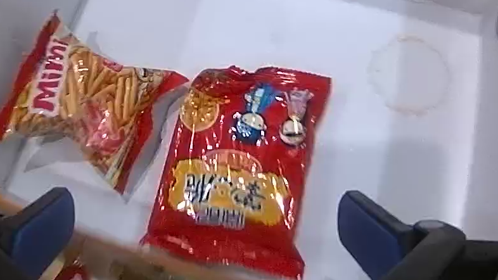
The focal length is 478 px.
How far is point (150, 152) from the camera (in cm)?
28.4
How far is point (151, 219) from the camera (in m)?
0.25
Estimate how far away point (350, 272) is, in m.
0.25
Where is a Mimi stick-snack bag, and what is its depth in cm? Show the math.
Location: (88, 101)
Opposite edges: (17, 74), (151, 136)
Span in pixels = √((151 - 17)² + (136 - 74)²) = 148 px
True span ≈ 8.6 cm
Distance = focal length × true span / span in pixels = 478 × 8.6 / 148 = 27.8 cm
